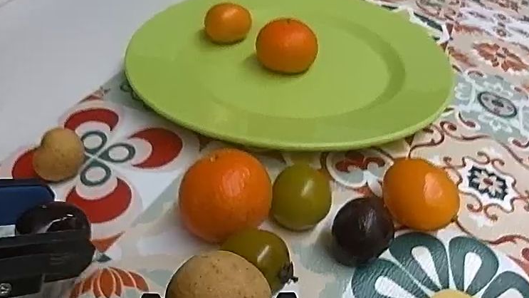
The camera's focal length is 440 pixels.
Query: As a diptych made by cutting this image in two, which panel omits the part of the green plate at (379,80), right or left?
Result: left
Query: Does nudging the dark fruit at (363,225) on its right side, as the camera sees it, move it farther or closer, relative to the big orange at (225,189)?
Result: closer
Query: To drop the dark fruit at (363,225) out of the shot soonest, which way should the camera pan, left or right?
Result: left
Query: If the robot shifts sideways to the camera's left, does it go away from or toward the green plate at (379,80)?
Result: away from
